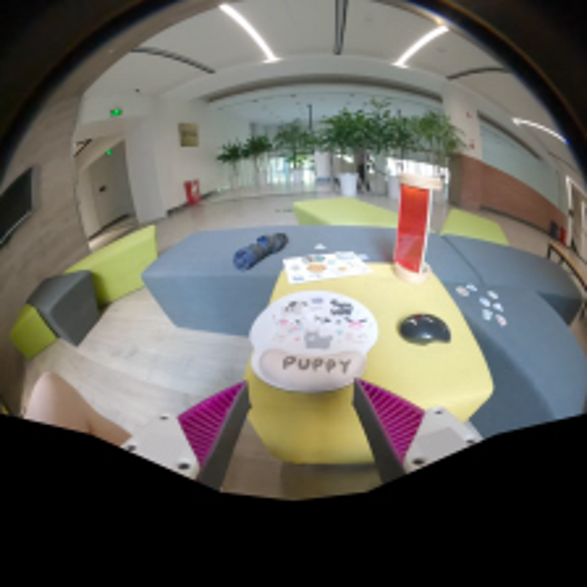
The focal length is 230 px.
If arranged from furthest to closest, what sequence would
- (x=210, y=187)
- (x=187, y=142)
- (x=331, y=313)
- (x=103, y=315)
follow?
(x=210, y=187) > (x=187, y=142) > (x=103, y=315) > (x=331, y=313)

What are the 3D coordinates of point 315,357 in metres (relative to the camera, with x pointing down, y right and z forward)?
(0.093, 0.031, 0.319)

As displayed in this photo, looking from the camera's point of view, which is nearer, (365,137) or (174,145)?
(365,137)

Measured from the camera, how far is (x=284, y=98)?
4782 mm

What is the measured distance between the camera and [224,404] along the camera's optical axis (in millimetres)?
113

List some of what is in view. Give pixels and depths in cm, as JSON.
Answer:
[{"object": "flat printed sheet", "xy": [326, 268], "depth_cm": 58.3}, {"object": "word puppy", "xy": [315, 365], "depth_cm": 30.3}, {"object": "yellow table", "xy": [394, 368], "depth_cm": 31.1}, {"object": "mouse", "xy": [423, 331], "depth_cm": 33.7}]

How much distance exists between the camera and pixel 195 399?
0.732 m

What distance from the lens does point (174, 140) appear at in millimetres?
3796

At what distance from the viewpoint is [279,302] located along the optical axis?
471 millimetres

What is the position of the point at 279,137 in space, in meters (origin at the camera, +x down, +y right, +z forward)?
(-4.305, -0.411, 5.287)

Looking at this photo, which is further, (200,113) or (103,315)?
(200,113)

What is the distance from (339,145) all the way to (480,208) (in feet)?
11.277

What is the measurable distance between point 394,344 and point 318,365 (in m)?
0.143

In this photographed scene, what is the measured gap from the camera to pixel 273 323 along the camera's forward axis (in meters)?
0.416

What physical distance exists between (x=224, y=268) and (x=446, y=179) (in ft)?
17.989

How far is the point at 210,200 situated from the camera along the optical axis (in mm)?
4972

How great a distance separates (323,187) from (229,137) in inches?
145.57

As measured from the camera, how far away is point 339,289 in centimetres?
49.8
